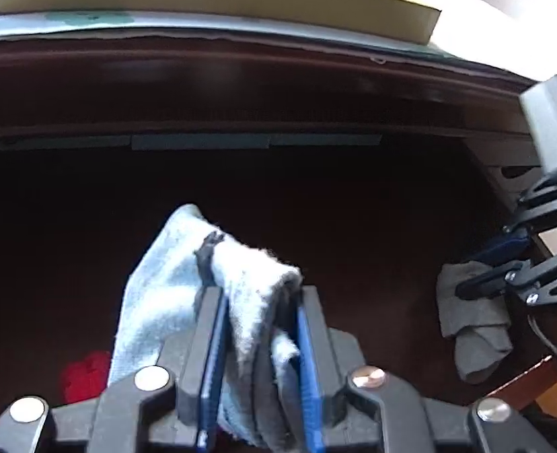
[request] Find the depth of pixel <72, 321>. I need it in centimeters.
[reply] Roughly 22.5 cm.
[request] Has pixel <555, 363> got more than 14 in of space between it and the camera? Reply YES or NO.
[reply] NO
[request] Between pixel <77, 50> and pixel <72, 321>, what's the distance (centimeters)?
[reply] Just about 15.8 cm.
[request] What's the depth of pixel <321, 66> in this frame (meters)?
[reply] Looks like 0.205 m.
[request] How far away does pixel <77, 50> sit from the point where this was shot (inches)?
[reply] Estimated at 6.1 in.
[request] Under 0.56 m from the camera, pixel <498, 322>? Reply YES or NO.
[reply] YES
